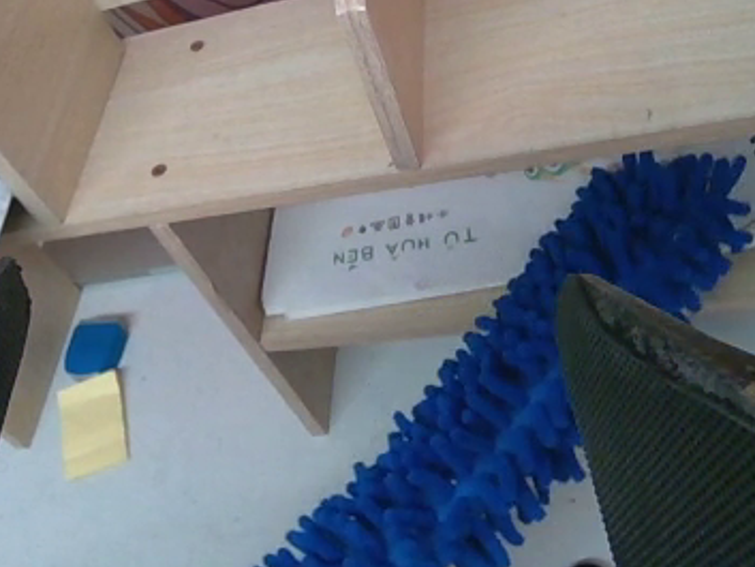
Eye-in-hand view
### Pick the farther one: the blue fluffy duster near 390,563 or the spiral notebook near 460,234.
the spiral notebook

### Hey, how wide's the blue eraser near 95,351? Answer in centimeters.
4.6 centimeters

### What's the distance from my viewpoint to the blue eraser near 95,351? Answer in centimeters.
68.6 centimeters

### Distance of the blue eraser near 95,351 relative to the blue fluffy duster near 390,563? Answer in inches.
15.6 inches

